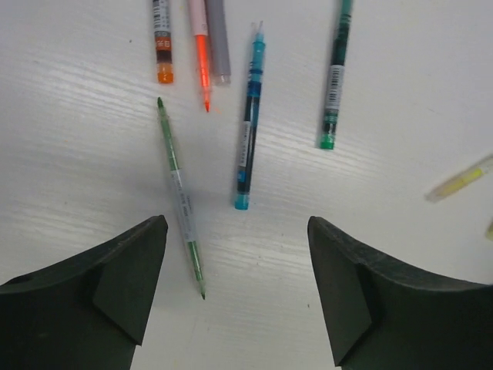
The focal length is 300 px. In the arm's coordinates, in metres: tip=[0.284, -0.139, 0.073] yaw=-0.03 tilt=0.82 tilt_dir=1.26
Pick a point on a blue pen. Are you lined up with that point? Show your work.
Blue pen: pixel (248, 127)
Going straight down, the gripper lands at: (215, 204)
Error right in the image ≈ 0.021 m
Error up in the image ≈ 0.051 m
Image right, in the arm's axes = (cos(yaw), sin(yaw)) = (cos(-0.03), sin(-0.03)) = (1.000, -0.030)
Image up, in the arm's axes = (-sin(yaw), cos(yaw)) = (0.030, 1.000)
Move = error right * image right + error up * image up = 0.021 * (1.000, -0.030) + 0.051 * (0.030, 1.000) = (0.023, 0.050) m
New position = tip + move = (0.284, -0.139) + (0.023, 0.050) = (0.307, -0.089) m
Distance to move = sqrt(0.023^2 + 0.050^2) = 0.055 m
Lined up (within 0.02 m)? 0.055 >= 0.02, so no
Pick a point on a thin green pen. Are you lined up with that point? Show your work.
Thin green pen: pixel (179, 196)
Going straight down, the gripper lands at: (215, 204)
Error right in the image ≈ -0.024 m
Error up in the image ≈ 0.006 m
Image right, in the arm's axes = (cos(yaw), sin(yaw)) = (cos(-0.03), sin(-0.03)) = (1.000, -0.030)
Image up, in the arm's axes = (-sin(yaw), cos(yaw)) = (0.030, 1.000)
Move = error right * image right + error up * image up = -0.024 * (1.000, -0.030) + 0.006 * (0.030, 1.000) = (-0.024, 0.007) m
New position = tip + move = (0.284, -0.139) + (-0.024, 0.007) = (0.260, -0.132) m
Distance to move = sqrt((-0.024)^2 + 0.007^2) = 0.025 m
Lined up (within 0.02 m)? 0.025 >= 0.02, so no
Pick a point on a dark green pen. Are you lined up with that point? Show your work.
Dark green pen: pixel (334, 77)
Going straight down, the gripper lands at: (215, 204)
Error right in the image ≈ 0.084 m
Error up in the image ≈ 0.087 m
Image right, in the arm's axes = (cos(yaw), sin(yaw)) = (cos(-0.03), sin(-0.03)) = (1.000, -0.030)
Image up, in the arm's axes = (-sin(yaw), cos(yaw)) = (0.030, 1.000)
Move = error right * image right + error up * image up = 0.084 * (1.000, -0.030) + 0.087 * (0.030, 1.000) = (0.087, 0.084) m
New position = tip + move = (0.284, -0.139) + (0.087, 0.084) = (0.371, -0.055) m
Distance to move = sqrt(0.087^2 + 0.084^2) = 0.121 m
Lined up (within 0.02 m)? 0.121 >= 0.02, so no
